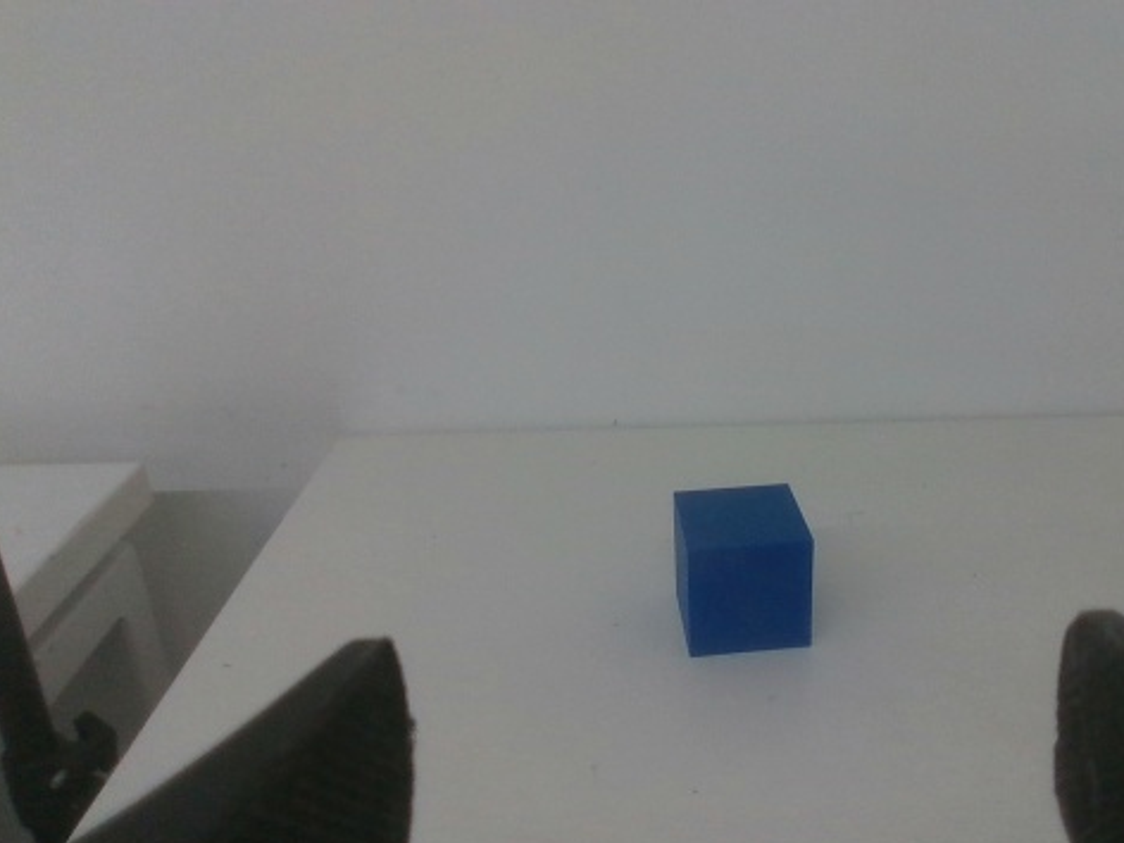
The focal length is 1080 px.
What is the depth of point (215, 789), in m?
0.085
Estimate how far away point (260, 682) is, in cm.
44.8
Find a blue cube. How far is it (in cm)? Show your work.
Pixel: (744, 567)
Endpoints: (739, 486), (751, 650)
Size in the image = √((751 - 739)² + (650 - 486)²) = 164 px
Physical size ≈ 7.2 cm
Depth = focal length · physical size / size in the image = 1080 · 7.2 / 164 = 47.4 cm
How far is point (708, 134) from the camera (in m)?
0.593
